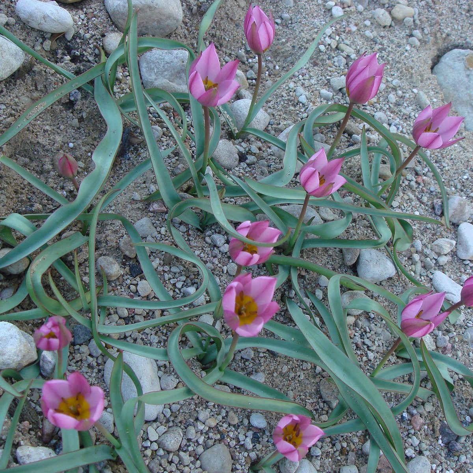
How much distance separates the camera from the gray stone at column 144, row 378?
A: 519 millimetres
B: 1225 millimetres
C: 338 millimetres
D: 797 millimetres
A

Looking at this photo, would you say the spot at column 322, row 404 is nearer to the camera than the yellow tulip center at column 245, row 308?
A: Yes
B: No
B

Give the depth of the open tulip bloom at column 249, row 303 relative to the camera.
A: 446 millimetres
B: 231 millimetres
A

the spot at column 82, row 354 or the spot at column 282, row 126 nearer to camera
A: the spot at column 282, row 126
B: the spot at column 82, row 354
B

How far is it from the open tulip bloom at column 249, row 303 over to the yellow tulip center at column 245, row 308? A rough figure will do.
4 millimetres

